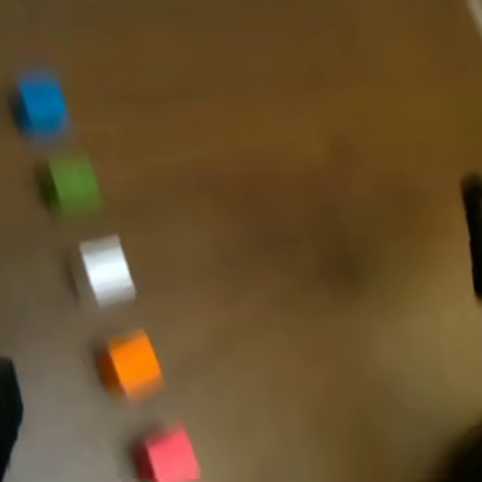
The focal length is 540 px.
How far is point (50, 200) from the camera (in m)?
0.354
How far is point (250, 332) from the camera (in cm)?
40.4
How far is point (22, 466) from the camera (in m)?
0.289
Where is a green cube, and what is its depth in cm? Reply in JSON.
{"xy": [70, 180], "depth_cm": 34.2}
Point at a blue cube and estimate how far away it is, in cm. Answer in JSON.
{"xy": [40, 98], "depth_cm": 35.1}
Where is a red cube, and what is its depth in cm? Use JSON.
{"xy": [169, 466], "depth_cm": 32.2}
